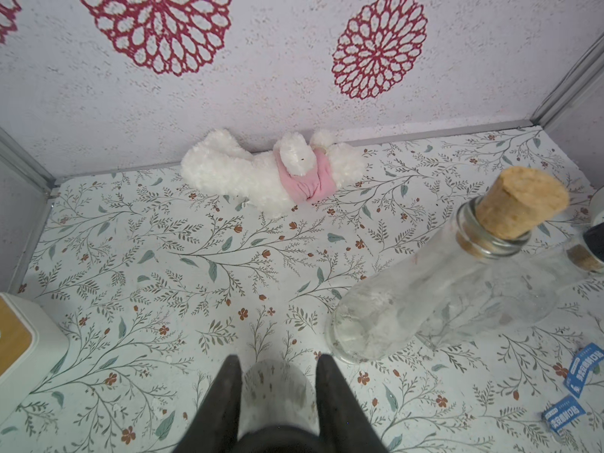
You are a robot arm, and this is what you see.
How far does the camera sit from pixel [46, 232]? Report lengths in cm. Write numbers in words. -> forty-five centimetres
What is the direct line distance between pixel [44, 33] and pixel [253, 221]? Report lengths in cm. Write numbers in words. -> forty-one centimetres
How far back from the lens is pixel [23, 139]? Report lengths in cm. Write numbers in words. -> forty-six centimetres
